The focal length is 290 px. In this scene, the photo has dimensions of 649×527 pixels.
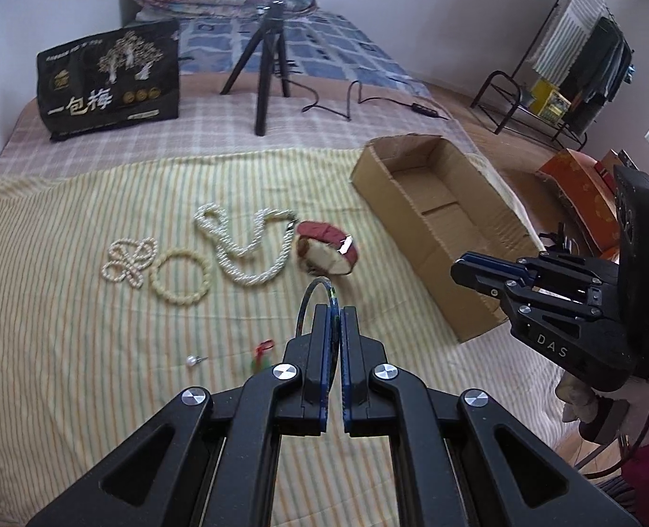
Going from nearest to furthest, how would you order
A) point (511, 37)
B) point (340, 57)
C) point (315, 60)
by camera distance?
point (315, 60), point (340, 57), point (511, 37)

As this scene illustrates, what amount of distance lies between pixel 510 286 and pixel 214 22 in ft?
3.558

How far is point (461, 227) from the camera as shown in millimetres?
378

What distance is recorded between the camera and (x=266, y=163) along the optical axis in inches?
13.69

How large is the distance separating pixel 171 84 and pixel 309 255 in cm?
31.6

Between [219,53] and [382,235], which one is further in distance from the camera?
[219,53]

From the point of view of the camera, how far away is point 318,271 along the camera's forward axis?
28.9cm

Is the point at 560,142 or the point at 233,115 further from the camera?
the point at 560,142

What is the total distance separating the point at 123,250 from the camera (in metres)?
0.237

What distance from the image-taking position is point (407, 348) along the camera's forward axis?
0.271 m

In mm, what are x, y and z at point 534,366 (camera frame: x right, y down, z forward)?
(272, 142, 295)

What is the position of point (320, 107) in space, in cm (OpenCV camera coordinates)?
(-0.8, -26.4, 44.8)

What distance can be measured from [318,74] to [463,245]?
1.647ft

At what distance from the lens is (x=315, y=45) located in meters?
0.711

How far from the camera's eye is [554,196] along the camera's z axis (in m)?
1.316

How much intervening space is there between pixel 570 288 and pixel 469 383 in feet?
0.521

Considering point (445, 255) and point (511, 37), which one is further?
point (511, 37)

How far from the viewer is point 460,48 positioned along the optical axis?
4.667ft

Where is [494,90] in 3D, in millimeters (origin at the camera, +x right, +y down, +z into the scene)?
(1326, -1327, 1697)

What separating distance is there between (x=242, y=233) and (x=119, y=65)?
0.308 m

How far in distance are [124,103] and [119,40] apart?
0.313ft

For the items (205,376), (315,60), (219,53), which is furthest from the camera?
(315,60)

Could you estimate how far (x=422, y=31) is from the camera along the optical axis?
130.8 centimetres
